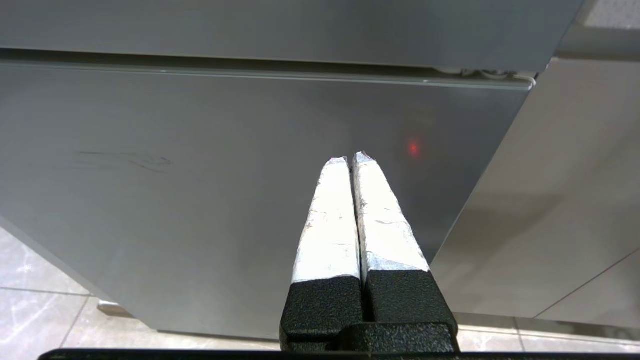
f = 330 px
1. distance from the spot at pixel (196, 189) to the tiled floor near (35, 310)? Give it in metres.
0.960
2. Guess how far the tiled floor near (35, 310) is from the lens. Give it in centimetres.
93.8
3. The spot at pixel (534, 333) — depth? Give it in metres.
0.887
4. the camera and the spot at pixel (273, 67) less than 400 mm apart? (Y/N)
Y
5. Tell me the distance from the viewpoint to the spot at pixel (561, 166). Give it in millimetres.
410
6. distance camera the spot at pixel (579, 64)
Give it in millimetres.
303
